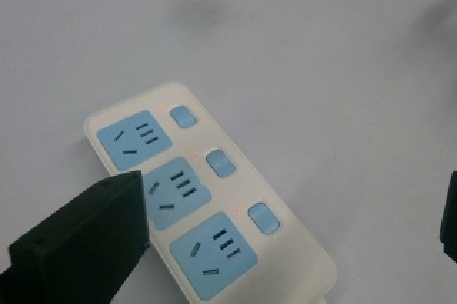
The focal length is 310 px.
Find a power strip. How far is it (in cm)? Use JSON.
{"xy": [249, 264], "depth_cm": 15.9}
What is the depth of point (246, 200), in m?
0.177
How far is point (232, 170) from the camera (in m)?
0.186
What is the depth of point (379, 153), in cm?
24.2
